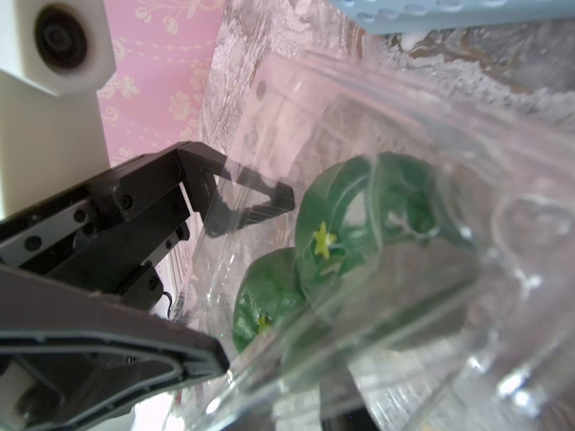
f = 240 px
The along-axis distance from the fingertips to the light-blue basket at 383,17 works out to 0.089 metres.
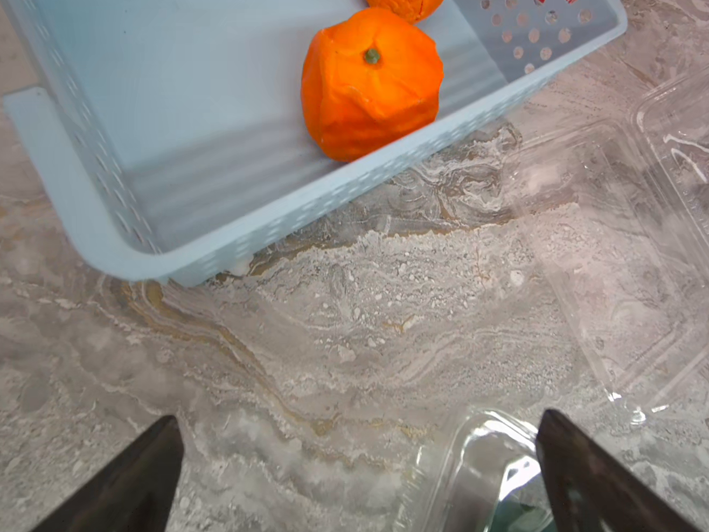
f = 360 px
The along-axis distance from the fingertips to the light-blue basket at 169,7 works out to 0.190 metres.
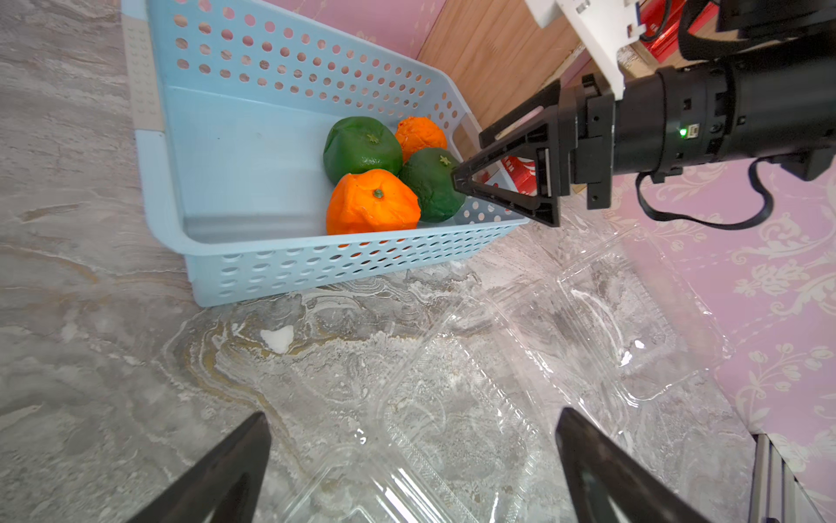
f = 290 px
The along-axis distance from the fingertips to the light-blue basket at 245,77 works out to 0.244 metres.
